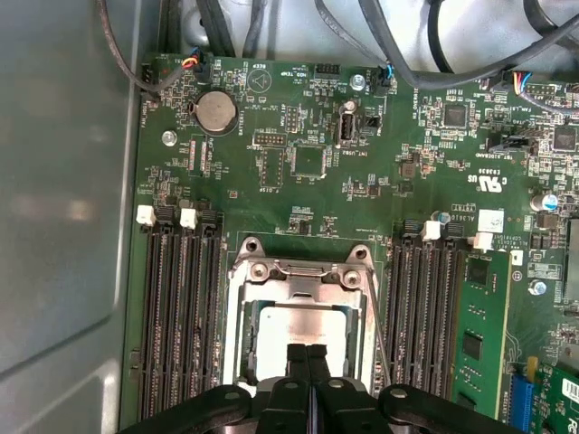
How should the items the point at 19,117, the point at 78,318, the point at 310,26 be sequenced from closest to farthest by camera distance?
the point at 19,117, the point at 78,318, the point at 310,26

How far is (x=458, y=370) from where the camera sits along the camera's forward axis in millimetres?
175

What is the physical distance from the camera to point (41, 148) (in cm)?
11.8

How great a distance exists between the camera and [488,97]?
7.27 inches

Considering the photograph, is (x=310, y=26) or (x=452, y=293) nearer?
(x=452, y=293)

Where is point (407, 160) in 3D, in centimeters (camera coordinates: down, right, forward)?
(-3.1, 6.2, 18.5)

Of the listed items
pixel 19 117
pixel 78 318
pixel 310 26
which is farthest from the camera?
pixel 310 26

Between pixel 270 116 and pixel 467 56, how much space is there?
11.5 centimetres

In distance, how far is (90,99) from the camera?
14.5 cm

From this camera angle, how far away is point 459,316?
0.177m

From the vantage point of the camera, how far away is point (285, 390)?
0.110 meters

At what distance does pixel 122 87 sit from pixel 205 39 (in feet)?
0.188

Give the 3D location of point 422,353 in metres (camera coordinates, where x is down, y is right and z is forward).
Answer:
(0.068, 0.069, 0.181)

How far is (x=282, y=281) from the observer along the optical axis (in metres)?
0.178

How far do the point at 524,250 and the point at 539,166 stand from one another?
4.4 centimetres

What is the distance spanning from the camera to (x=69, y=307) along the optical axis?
0.457 ft

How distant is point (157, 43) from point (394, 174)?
145 mm

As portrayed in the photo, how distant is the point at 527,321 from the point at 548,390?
33 millimetres

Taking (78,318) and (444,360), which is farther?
(444,360)

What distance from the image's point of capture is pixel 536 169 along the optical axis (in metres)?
0.184

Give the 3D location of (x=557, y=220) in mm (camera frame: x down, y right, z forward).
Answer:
(0, 138, 181)

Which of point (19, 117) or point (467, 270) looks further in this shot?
point (467, 270)

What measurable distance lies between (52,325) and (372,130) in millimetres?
163
